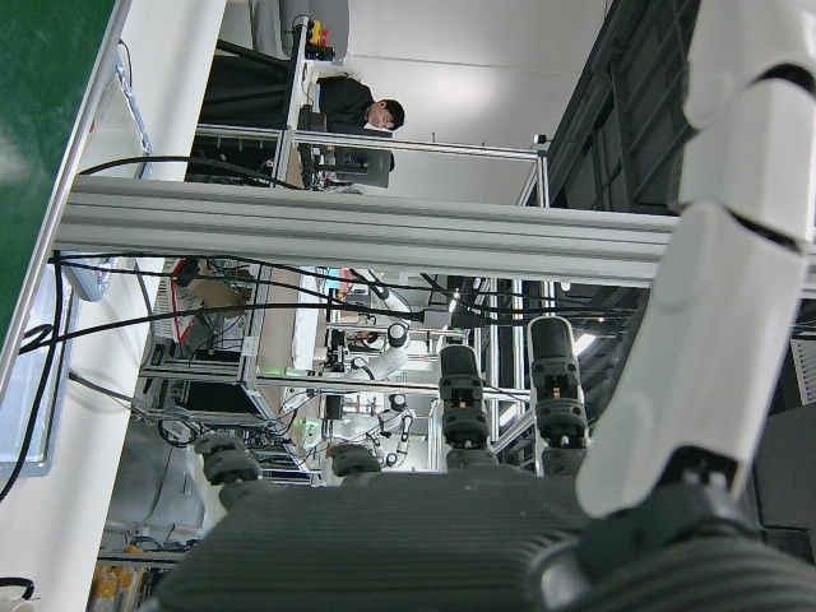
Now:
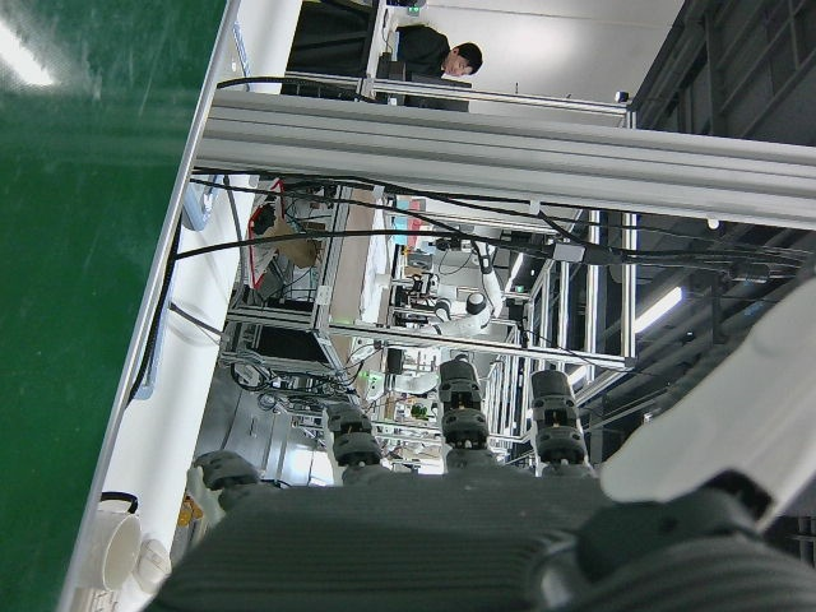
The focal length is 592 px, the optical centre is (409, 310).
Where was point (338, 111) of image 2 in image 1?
[212, 194]
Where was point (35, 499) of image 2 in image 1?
out of view
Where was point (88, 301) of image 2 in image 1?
out of view
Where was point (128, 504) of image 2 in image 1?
[23, 589]
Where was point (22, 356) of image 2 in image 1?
out of view
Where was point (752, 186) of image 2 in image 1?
[597, 253]
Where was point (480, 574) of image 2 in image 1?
on the gripper
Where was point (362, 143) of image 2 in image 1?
[235, 224]
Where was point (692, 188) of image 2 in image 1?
[544, 256]
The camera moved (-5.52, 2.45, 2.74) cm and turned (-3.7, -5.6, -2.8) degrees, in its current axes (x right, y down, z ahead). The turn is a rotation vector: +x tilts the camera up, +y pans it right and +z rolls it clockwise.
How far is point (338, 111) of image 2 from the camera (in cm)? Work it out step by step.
Same point in image 1: (212, 194)
Lens distortion: small
With the camera's turn undone = (212, 194) rotated by (3.7, 5.6, 2.8) degrees = (279, 149)
Parallax in x = 279 − 338 = -59 px
Pixels from centre = 279 − 409 = -130 px
Depth = (focal length × move right − pixels from centre × move ahead) / parallax = (592 × (-5.52) − (-130) × 2.74) / (-59) = (-3267.84 − (-356.2)) / (-59) = -2911.64 / (-59) = 49.3 cm
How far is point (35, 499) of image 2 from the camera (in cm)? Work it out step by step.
Same point in image 1: out of view, so can't triangulate
Depth by eye ≈ 22.8 cm
